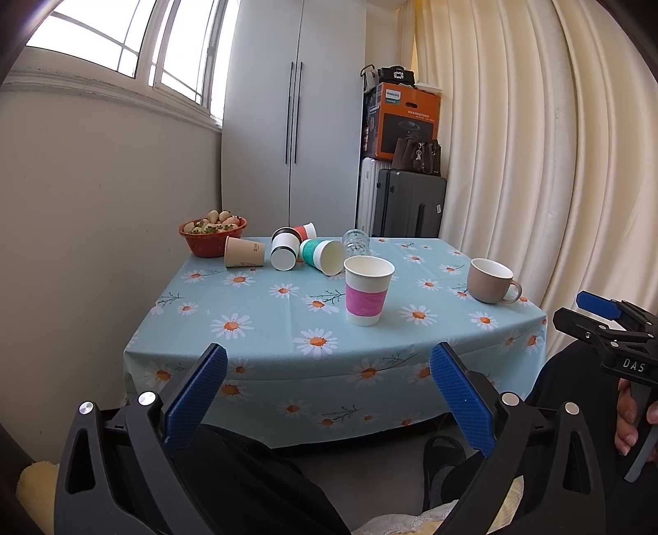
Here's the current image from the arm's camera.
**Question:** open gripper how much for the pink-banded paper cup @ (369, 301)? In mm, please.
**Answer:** 59 mm

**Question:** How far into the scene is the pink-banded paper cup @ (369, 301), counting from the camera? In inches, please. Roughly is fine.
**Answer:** 14 in

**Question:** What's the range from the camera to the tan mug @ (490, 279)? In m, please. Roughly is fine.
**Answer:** 0.42 m

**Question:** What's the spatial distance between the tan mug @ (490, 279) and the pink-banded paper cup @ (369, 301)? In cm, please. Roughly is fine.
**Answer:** 26 cm

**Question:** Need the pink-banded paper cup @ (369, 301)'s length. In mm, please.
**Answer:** 108 mm

